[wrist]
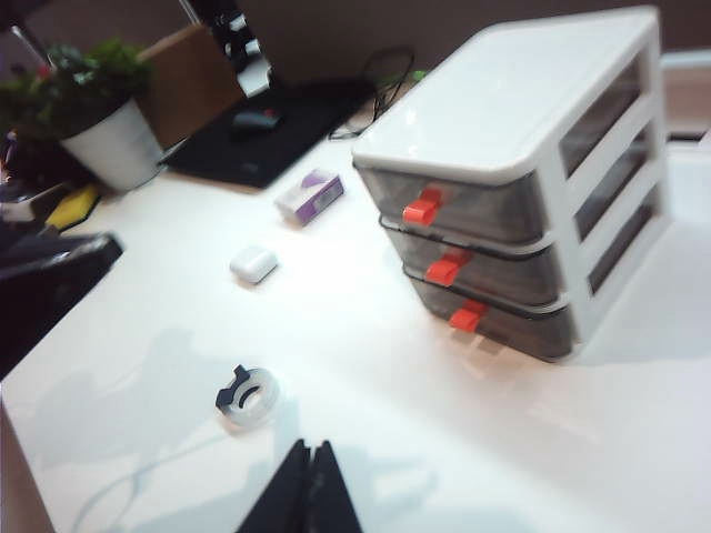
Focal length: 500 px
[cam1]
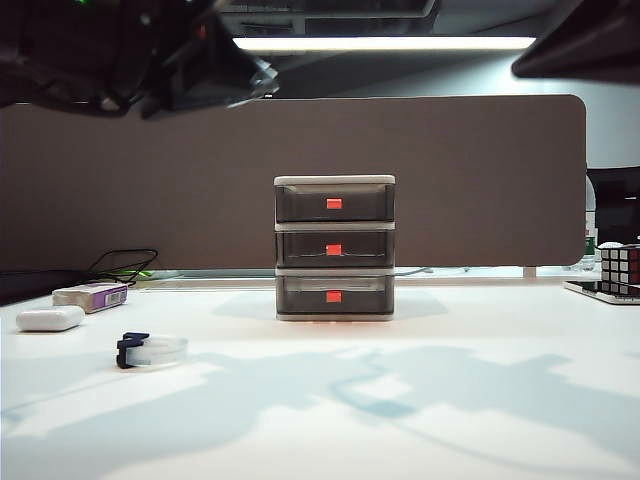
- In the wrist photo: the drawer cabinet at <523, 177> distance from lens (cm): 25.1
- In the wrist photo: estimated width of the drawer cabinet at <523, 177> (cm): 20.7
